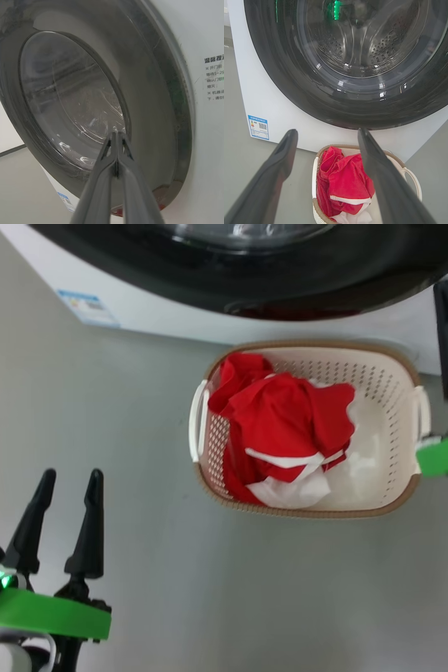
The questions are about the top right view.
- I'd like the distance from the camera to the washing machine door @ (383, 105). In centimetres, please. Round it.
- 41 cm
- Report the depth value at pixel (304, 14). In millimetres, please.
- 350 mm
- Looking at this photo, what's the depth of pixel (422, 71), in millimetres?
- 371 mm
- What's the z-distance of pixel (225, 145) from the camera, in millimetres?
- 572 mm
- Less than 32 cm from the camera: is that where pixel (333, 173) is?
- no
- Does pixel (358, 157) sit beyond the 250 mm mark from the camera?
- yes
